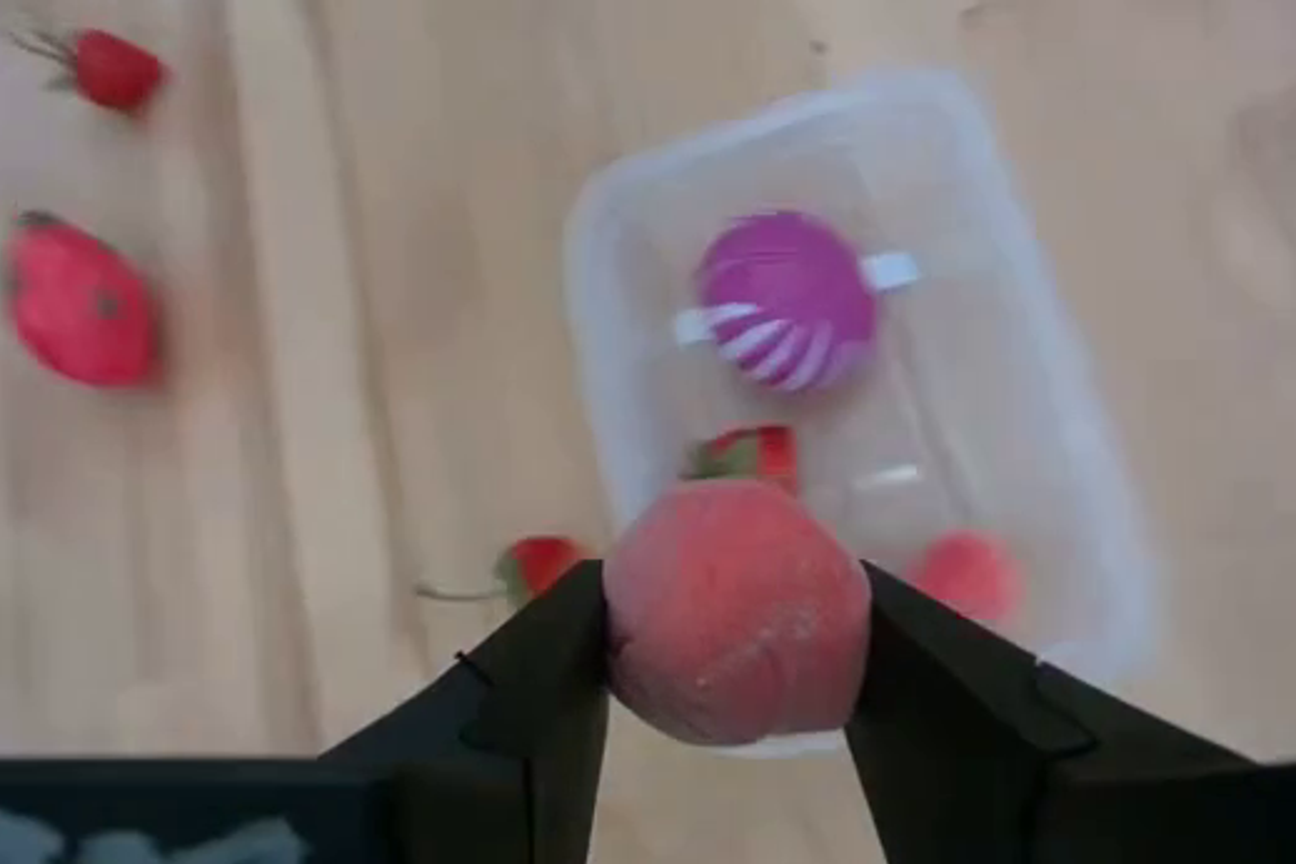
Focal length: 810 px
Compared to 0.032 meters, is the magenta ball wider? Reply YES or NO.
Answer: YES
How much distance separates the camera from the red strawberry @ x=78, y=298?
Answer: 0.308 meters
I want to know how far the red strawberry @ x=78, y=298 is from the small strawberry @ x=113, y=71.
Answer: 0.117 meters
